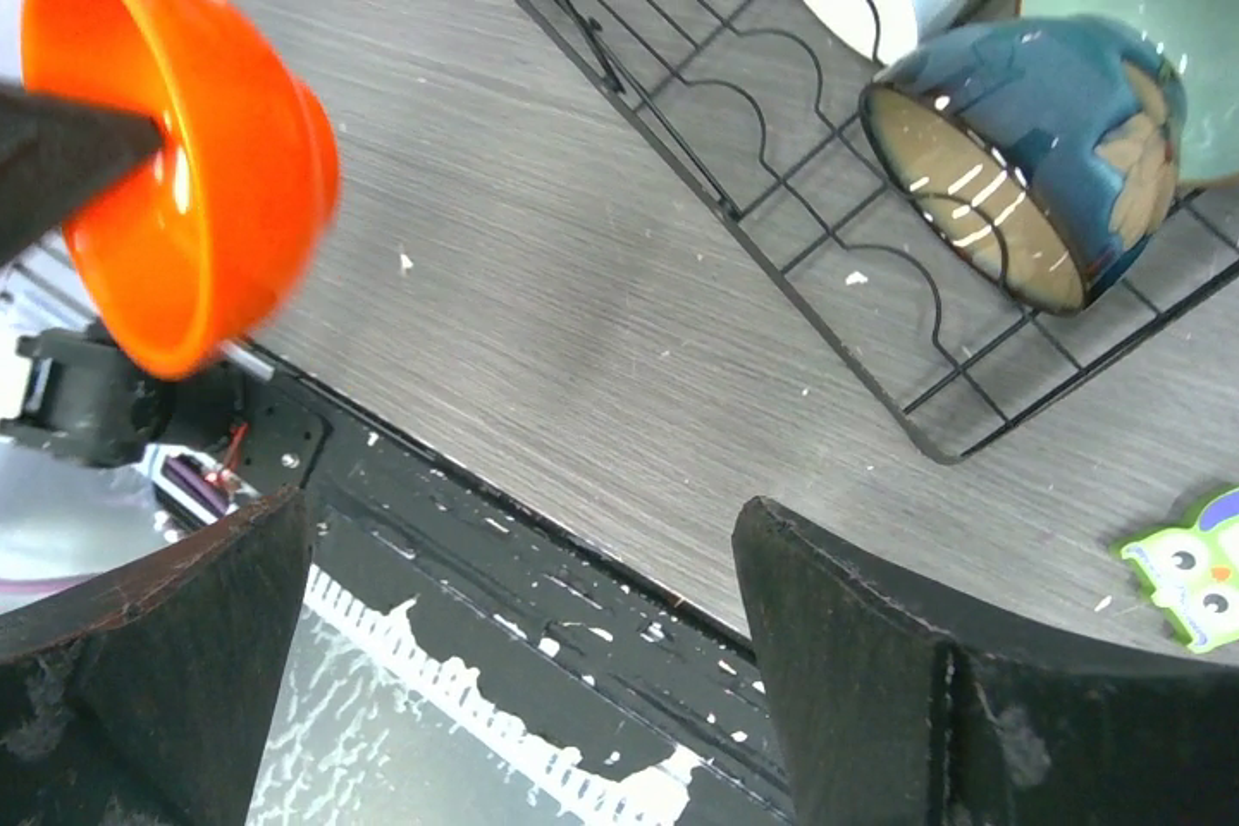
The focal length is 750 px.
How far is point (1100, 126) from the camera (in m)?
0.237
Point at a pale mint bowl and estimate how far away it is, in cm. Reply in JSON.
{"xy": [1234, 81], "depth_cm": 27.6}
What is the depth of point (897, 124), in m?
0.318
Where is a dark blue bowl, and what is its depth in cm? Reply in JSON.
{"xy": [1028, 112], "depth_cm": 24.2}
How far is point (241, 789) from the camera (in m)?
0.116
